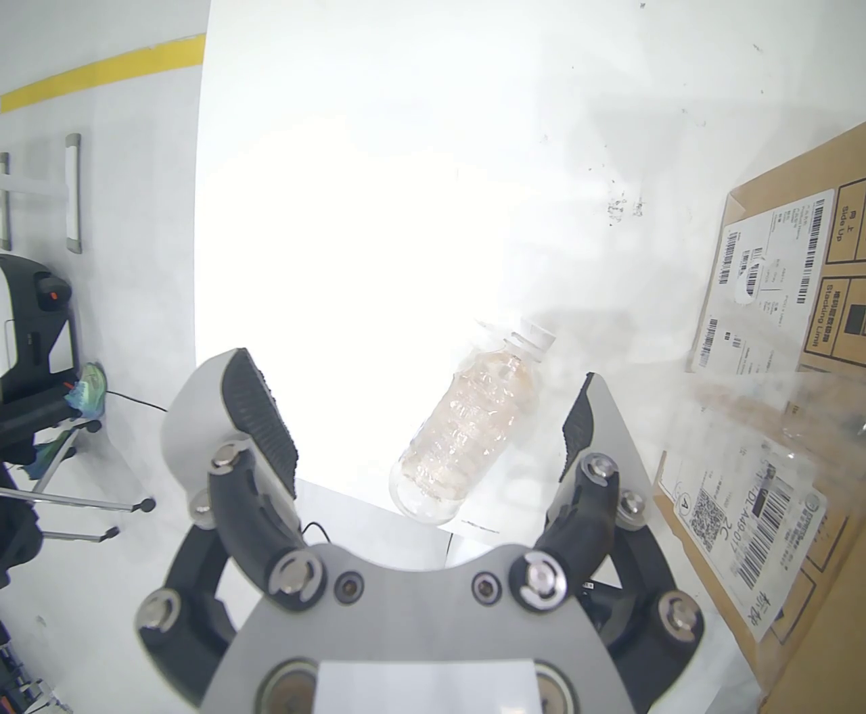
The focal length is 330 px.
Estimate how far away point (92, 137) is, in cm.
116.5
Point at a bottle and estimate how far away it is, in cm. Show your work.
Location: (449, 442)
Opposite edges: (405, 514), (540, 328)
Apparent span = sqrt((540 - 405)**2 + (514 - 328)**2) = 230 px
True span ~ 21.4 cm
Distance = focal length * true span / apparent span = 330 * 21.4 / 230 = 30.7 cm
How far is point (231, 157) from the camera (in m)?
0.312
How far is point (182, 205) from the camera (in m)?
1.104
